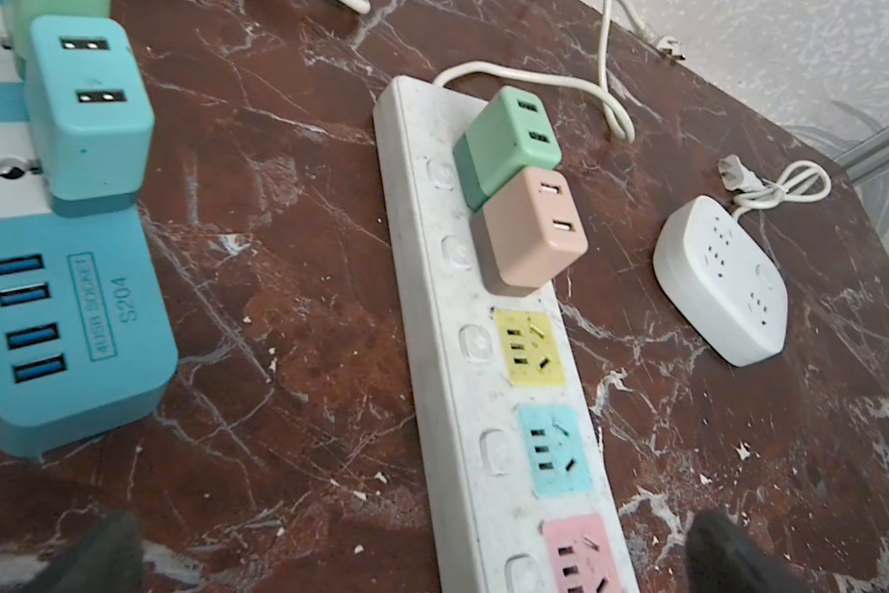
With image rows numbered from the top starting at zero, is the row number of the peach cube plug @ (x=530, y=236) larger than that of the mint-green cube plug @ (x=502, y=140)?

yes

Would a rule saying the gripper must be to the right of the peach cube plug @ (x=530, y=236), in the camera's view, be satisfied?

no

Someone who gets it wrong says the peach cube plug @ (x=530, y=236) is on which side of the gripper in the camera view, left or right?

left

